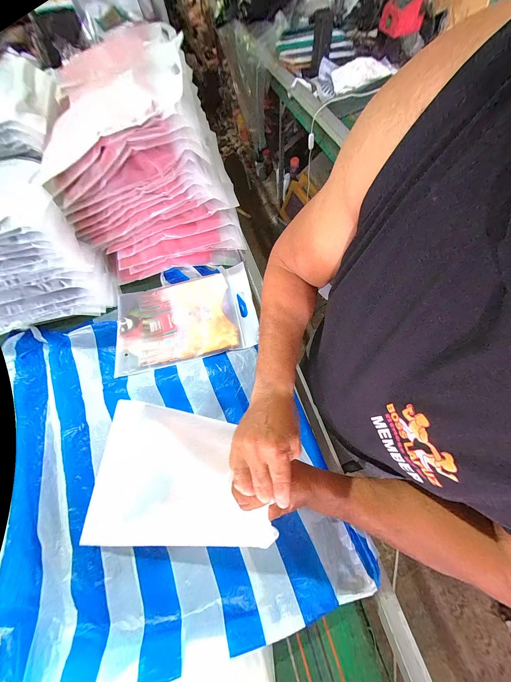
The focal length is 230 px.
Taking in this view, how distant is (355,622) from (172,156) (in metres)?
0.878

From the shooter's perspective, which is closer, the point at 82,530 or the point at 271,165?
the point at 82,530

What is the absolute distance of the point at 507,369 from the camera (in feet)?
0.462

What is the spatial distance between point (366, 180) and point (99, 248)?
2.050 ft

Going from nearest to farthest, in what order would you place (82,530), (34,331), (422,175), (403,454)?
(422,175)
(403,454)
(82,530)
(34,331)

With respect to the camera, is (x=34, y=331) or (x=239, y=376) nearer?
(x=239, y=376)

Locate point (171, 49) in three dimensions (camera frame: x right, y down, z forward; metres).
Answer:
(-0.184, -0.633, 0.496)

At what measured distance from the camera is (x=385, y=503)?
0.974 feet

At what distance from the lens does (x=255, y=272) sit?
26.82 inches

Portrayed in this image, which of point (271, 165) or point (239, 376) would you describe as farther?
point (271, 165)

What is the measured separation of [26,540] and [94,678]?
24.7 cm

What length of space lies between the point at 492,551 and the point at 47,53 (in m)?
2.289

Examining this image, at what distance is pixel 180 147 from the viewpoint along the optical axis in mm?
441

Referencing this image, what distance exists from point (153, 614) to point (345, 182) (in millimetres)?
660

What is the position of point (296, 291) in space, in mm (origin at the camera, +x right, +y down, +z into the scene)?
(63, -76, 349)

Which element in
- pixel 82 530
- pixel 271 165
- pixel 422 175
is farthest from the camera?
pixel 271 165

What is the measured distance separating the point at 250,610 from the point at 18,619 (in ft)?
1.203

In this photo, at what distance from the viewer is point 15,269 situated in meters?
0.477

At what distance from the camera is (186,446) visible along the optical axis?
35.1 cm

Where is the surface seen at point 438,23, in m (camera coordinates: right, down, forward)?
(0.728, -1.263, 0.908)

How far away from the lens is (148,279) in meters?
0.658

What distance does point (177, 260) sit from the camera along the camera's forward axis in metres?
0.642

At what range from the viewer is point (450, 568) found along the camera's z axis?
0.259m
